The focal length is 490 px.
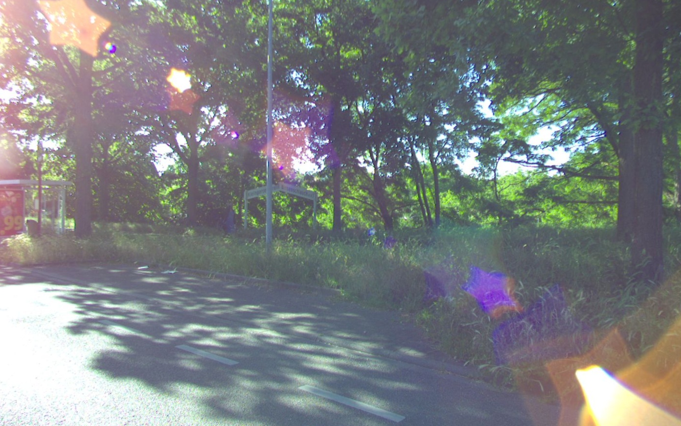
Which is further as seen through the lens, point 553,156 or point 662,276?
point 553,156

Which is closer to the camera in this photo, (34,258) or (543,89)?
(34,258)

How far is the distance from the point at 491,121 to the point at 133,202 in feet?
74.7

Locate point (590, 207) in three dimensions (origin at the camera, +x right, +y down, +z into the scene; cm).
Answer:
(1305, -28, 2586)

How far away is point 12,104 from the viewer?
79.7 ft

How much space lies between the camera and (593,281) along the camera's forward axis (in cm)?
575

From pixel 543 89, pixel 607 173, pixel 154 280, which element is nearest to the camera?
pixel 154 280

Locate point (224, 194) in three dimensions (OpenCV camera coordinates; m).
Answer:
(-6.50, -1.00, 27.26)

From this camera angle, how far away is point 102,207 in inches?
1247

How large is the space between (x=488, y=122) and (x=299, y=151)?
35.1 ft

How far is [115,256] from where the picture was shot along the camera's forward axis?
13.1m

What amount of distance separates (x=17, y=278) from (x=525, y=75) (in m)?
11.2

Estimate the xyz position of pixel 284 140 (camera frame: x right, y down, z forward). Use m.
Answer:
(-1.99, -2.49, 17.10)

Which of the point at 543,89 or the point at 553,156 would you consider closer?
the point at 543,89

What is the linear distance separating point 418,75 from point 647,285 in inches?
128

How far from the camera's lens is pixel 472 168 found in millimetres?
24627

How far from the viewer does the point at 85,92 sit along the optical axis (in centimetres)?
1441

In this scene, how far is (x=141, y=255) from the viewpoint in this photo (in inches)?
503

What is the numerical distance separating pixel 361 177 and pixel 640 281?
21304 millimetres

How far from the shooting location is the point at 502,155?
24.3 m

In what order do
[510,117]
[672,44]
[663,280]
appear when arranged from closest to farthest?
[672,44] → [663,280] → [510,117]

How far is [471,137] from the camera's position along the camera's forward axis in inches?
927

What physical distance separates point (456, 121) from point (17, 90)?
24.0 m
